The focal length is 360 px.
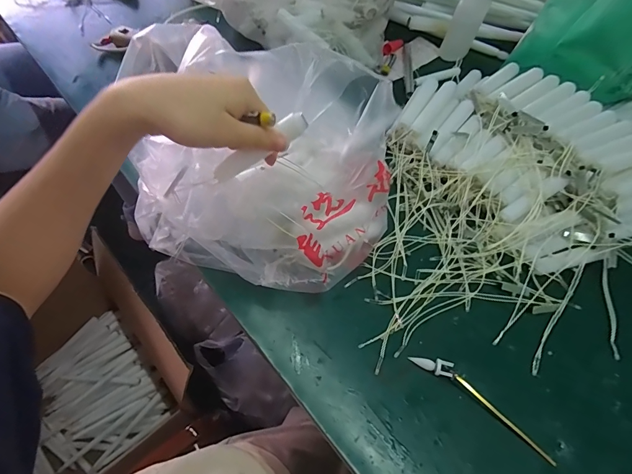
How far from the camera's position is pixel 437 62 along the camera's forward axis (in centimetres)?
63.2

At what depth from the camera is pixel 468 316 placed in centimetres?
39.5

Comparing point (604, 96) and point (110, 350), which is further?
point (110, 350)

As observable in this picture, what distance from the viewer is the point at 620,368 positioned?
38.7 cm

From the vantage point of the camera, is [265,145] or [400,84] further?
[400,84]

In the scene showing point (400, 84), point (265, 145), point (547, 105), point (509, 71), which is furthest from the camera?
point (400, 84)

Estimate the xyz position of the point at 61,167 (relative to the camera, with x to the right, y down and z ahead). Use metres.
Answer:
(-0.185, -0.050, 0.243)

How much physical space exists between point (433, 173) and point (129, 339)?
0.957 m

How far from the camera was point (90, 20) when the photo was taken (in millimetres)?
616

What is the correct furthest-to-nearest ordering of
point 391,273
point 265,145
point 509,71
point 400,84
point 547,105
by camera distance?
point 400,84
point 509,71
point 547,105
point 391,273
point 265,145

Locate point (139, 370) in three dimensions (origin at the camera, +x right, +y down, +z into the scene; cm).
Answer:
(-50.6, 38.0, 97.7)

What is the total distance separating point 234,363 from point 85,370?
17.31 inches

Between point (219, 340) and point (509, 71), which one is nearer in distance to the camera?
point (509, 71)

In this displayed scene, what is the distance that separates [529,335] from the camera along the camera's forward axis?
39.2cm

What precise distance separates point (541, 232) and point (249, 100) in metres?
0.338

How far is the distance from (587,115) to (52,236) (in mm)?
599

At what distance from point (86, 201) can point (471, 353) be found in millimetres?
379

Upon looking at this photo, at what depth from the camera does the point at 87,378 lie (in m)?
0.981

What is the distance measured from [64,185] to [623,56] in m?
0.662

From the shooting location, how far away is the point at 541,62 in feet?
1.833

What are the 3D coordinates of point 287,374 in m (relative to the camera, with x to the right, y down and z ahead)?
(-0.029, 0.132, 0.345)

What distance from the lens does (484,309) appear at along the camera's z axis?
0.398 metres

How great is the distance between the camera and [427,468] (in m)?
0.319
